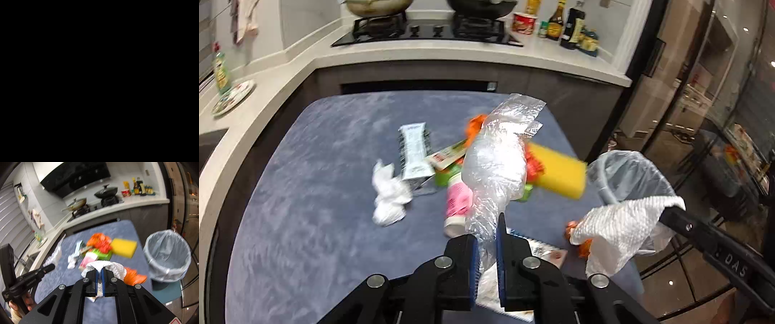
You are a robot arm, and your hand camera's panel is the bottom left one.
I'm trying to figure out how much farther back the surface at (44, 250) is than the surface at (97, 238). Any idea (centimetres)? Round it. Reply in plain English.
My estimate is 17 centimetres.
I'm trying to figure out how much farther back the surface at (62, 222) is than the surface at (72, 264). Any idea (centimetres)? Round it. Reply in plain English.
My estimate is 65 centimetres.
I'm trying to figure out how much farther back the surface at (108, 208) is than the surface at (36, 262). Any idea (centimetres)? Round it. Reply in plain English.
My estimate is 22 centimetres.
